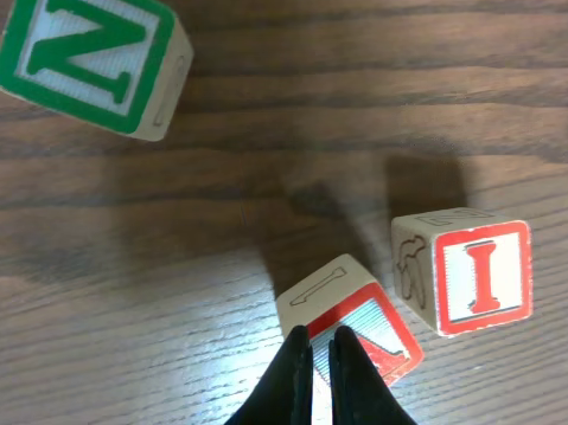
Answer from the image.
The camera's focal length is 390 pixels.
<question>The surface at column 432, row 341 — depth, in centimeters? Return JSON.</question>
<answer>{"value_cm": 14}</answer>
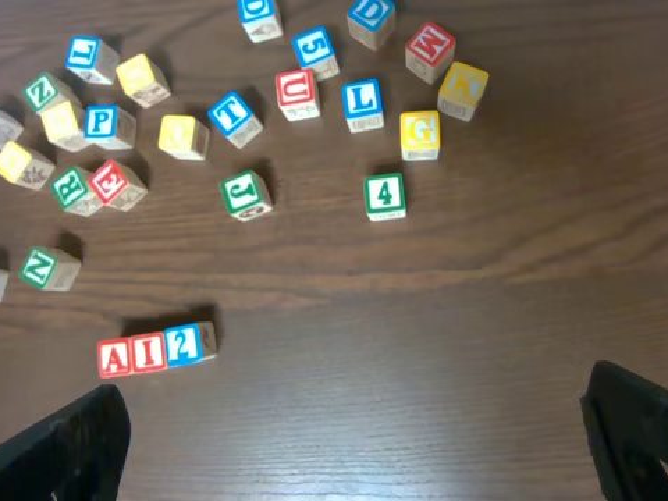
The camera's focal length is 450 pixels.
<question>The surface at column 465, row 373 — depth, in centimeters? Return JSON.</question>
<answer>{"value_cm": 35}</answer>
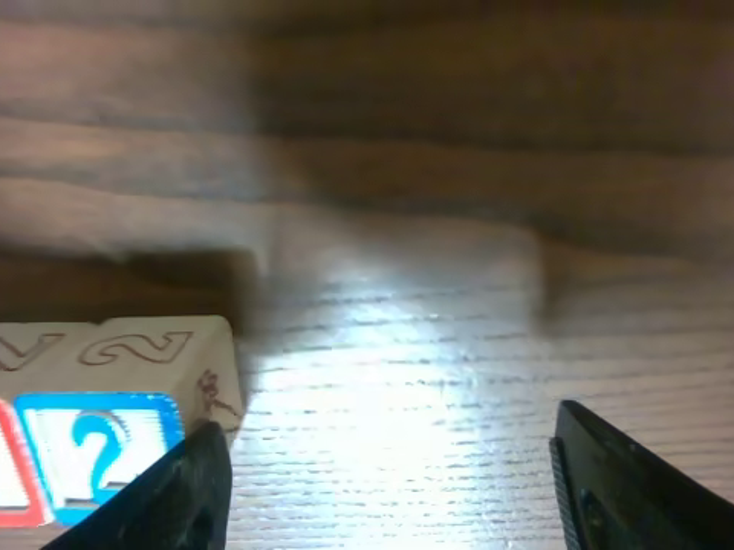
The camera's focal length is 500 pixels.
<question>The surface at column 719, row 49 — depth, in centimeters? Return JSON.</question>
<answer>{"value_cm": 9}</answer>
